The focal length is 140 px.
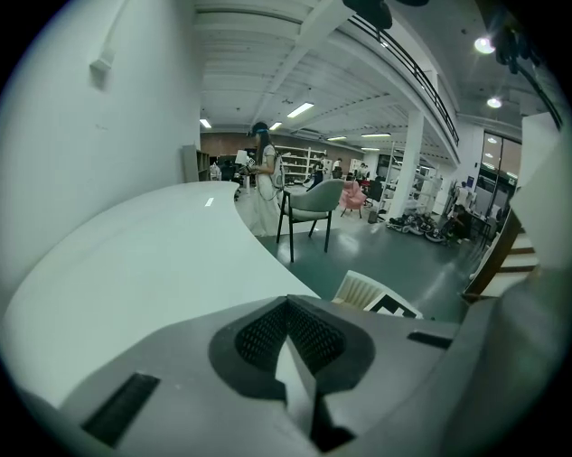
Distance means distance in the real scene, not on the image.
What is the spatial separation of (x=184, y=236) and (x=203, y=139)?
6.244 metres

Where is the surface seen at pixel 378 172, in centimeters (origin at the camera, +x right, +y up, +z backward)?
(388.6, 235.2, -490.6)

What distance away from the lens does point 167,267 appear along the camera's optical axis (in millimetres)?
138

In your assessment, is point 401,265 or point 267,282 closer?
point 267,282

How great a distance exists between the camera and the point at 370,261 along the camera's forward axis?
1384 mm

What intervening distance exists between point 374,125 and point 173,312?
6041mm

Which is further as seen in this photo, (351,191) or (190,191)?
(351,191)

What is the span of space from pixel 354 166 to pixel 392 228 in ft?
12.383

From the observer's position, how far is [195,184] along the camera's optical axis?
630mm

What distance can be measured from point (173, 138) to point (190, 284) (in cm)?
139.4

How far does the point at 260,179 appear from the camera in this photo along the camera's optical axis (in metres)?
1.553

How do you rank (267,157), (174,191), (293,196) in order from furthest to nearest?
(267,157)
(293,196)
(174,191)

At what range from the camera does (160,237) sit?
189mm

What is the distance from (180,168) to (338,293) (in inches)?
60.59

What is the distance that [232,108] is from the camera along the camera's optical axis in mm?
3154

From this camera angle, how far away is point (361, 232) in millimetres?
2074

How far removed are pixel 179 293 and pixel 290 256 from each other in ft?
4.218

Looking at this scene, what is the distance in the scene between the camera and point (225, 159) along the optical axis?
3.398m

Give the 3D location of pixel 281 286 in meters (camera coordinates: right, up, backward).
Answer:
(-0.005, -0.064, -0.142)

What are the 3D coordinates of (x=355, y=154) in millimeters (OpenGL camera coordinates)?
(3009, 3194, -5131)

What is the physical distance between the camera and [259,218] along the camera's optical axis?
5.686 ft

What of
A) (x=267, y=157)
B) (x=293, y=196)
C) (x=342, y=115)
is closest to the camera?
(x=293, y=196)
